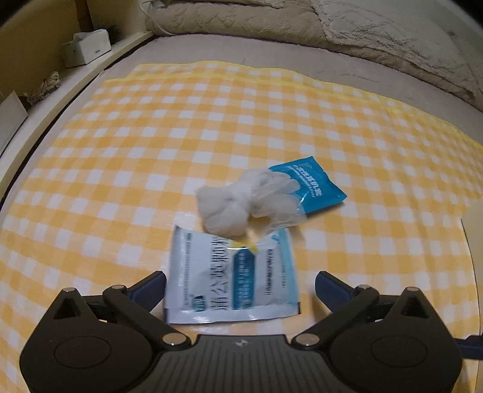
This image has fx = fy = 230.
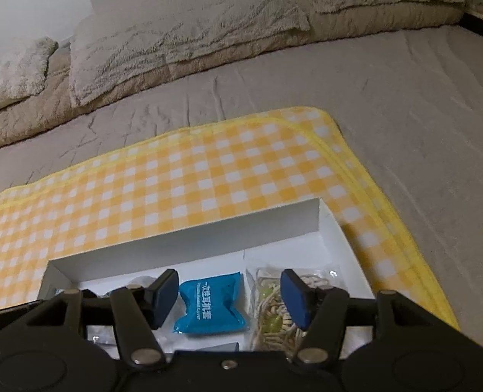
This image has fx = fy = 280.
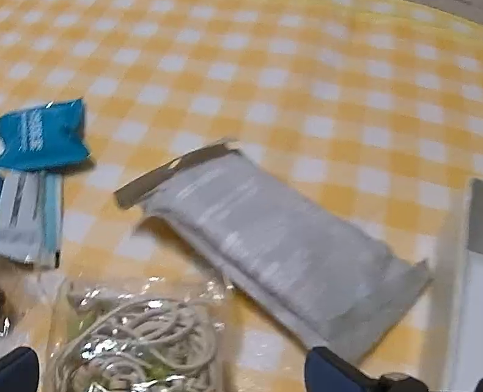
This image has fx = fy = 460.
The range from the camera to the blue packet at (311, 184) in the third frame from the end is 7.9 inches.
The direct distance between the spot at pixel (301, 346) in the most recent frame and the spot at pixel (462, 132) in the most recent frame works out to 7.7 inches.
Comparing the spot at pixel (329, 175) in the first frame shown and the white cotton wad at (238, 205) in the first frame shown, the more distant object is the spot at pixel (329, 175) in the first frame shown.
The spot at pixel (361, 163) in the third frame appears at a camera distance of 10.7 inches.
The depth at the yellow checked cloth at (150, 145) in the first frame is 9.2 inches.
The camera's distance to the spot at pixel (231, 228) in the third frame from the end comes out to 6.4 inches.
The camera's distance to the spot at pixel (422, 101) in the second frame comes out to 17.1 inches.
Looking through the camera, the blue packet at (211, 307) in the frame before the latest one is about 9.3 inches away.
